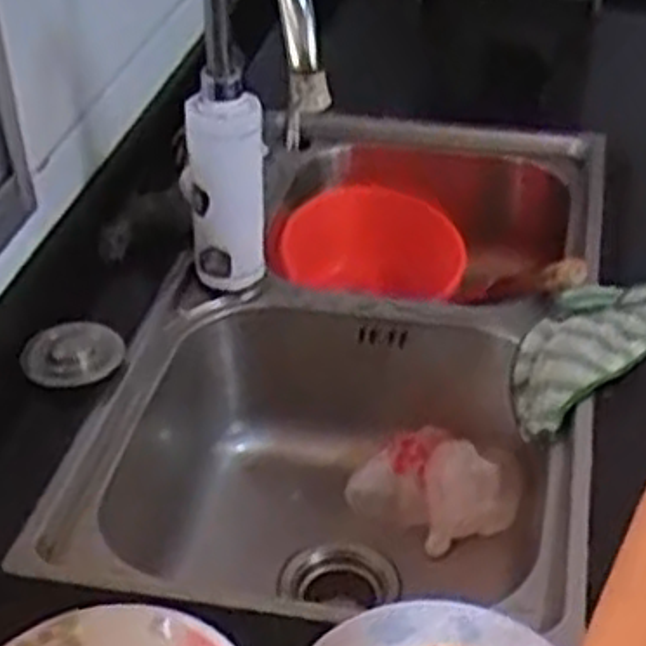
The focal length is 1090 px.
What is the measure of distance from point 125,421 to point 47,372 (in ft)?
0.24

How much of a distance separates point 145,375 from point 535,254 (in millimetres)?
550

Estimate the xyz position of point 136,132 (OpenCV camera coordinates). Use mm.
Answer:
(-188, -191, 1132)

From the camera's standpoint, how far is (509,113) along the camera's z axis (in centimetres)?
152.0

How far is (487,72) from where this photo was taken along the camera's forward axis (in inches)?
60.15

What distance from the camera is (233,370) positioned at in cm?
102.8

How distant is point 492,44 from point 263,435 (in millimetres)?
732

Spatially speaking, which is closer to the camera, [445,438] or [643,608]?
[643,608]

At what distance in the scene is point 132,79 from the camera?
114.3cm

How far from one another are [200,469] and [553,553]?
0.40 meters

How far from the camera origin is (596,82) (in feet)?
5.00

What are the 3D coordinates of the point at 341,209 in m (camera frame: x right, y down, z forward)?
(0.021, -0.126, 1.235)

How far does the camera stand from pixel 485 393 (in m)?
1.01

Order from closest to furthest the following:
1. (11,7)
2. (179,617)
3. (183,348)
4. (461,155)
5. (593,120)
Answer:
(179,617), (11,7), (183,348), (461,155), (593,120)

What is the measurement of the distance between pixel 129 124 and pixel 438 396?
416 mm

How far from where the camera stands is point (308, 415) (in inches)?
41.34

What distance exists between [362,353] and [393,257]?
25.9 centimetres

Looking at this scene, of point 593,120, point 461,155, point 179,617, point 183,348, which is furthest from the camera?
point 593,120

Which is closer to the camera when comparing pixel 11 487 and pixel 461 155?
pixel 11 487

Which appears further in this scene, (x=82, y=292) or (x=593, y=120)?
(x=593, y=120)

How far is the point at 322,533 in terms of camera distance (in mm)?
1006

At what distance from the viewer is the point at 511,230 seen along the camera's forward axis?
127.7 centimetres

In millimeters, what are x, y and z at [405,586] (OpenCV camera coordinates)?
(76, 241, 983)
